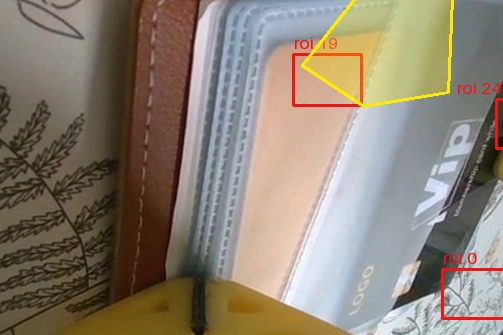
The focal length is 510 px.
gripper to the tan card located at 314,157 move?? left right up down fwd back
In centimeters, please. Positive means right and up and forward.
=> 2.2, 2.4, 1.3
